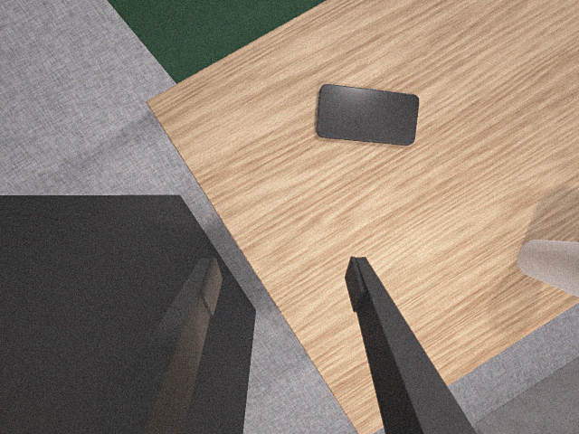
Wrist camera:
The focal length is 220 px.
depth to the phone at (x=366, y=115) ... 30.0cm
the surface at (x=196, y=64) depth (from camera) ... 78.3cm
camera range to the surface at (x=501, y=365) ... 120.2cm
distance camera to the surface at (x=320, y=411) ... 112.2cm
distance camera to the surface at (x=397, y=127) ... 30.5cm
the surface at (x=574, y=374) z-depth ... 118.8cm
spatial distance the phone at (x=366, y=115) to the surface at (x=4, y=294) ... 50.8cm
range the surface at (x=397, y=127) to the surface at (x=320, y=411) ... 140.2cm
